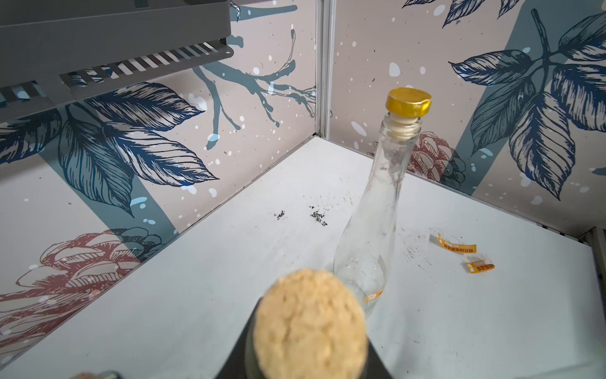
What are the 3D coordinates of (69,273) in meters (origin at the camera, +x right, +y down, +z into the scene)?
(-0.409, 0.145, 0.375)

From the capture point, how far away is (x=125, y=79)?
226 millimetres

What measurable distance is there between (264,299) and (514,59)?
593mm

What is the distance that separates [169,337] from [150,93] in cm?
38.8

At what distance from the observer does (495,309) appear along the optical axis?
361 mm

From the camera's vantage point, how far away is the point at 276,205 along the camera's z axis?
1.787 ft

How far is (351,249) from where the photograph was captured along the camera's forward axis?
0.250 metres

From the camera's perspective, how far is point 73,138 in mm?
321

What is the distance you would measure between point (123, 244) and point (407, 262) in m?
0.570

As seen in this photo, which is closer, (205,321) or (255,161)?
(205,321)

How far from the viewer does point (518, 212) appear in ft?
1.806

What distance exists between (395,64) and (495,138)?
11.26 inches

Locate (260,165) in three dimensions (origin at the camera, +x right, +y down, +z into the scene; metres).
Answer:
(-0.126, -0.057, 0.659)

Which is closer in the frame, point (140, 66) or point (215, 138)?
point (140, 66)

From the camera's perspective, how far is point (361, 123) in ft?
2.316

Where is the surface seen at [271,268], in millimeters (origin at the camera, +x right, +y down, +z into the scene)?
(-60, 155, 424)

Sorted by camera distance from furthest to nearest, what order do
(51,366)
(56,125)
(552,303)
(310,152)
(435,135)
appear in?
(310,152) → (435,135) → (552,303) → (51,366) → (56,125)

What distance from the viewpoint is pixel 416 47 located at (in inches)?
19.45

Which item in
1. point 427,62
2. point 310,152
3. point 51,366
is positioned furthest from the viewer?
point 310,152

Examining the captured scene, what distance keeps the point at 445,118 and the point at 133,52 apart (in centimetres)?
62.3

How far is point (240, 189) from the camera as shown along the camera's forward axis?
0.620m

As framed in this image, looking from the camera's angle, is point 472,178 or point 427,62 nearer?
point 427,62

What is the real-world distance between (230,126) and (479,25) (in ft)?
1.815
